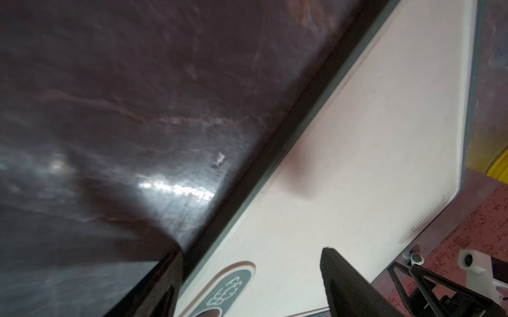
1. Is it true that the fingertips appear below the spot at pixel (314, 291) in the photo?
no
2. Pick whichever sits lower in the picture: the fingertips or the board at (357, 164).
the fingertips
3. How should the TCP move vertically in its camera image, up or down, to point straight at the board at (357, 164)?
up
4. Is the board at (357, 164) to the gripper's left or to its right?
right
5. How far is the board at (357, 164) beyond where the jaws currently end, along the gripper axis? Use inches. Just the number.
1.6
